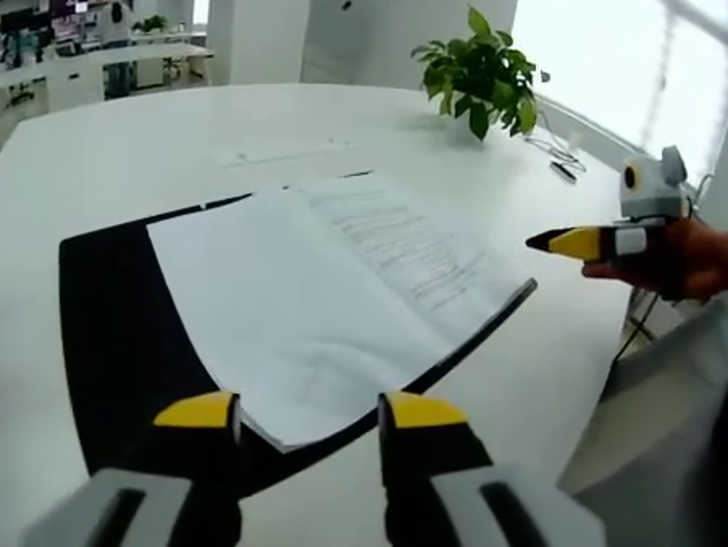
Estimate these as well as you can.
**Question:** Check whether the distance from the camera to the surface at (223, 176) exceeds 840 millimeters.
A) Yes B) No
**Answer:** B

**Question:** Check whether the distance from the camera to the folder at (112, 320) exceeds 100 millimeters.
A) Yes B) No
**Answer:** A

**Question:** Check whether the distance from the camera to the surface at (585, 208) exceeds 1000 millimeters.
A) No B) Yes
**Answer:** A

